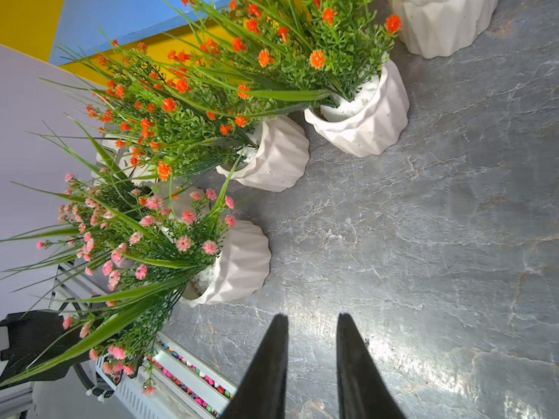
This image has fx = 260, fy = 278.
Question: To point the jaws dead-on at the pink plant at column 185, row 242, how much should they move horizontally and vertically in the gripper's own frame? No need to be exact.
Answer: Shift 0.10 m to the left and 0.04 m down.

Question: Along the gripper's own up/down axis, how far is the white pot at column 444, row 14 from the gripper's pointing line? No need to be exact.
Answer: Target offset 0.11 m up.

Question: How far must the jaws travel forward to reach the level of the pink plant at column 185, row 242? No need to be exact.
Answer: That'd be 0.10 m.

